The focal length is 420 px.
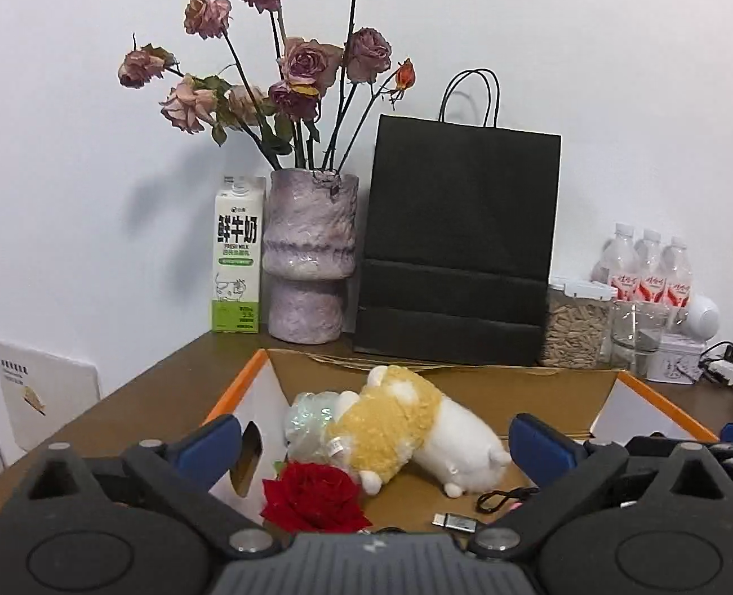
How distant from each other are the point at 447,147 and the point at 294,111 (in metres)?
0.21

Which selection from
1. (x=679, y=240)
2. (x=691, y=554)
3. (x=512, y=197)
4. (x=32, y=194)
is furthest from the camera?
(x=32, y=194)

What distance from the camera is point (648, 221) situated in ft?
2.00

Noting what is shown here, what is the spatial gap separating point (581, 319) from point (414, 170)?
1.029 ft

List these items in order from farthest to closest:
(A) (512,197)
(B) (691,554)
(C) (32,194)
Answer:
(C) (32,194) > (A) (512,197) > (B) (691,554)

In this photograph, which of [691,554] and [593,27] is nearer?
[691,554]

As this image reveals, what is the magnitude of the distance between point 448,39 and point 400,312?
45.7cm

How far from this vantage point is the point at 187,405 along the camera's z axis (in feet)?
1.24

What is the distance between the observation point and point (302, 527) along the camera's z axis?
0.614 feet

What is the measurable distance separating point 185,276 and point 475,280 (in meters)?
0.51

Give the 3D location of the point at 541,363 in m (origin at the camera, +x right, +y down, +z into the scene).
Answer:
(0.256, 0.095, 0.576)

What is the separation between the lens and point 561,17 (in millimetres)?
556

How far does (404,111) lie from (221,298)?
404mm

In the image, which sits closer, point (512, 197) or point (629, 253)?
point (512, 197)

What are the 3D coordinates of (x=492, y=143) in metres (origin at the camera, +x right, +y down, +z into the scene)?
(0.167, -0.209, 0.523)

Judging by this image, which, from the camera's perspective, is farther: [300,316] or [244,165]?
[244,165]

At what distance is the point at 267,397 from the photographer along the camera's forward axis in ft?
1.01

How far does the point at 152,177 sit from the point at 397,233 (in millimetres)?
481

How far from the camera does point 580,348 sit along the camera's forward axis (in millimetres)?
557

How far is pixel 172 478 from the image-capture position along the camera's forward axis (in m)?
0.08

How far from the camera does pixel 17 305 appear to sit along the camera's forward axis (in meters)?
0.79

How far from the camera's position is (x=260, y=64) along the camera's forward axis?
2.081 ft

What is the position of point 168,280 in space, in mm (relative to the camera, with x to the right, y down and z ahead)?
(-369, -35, 725)
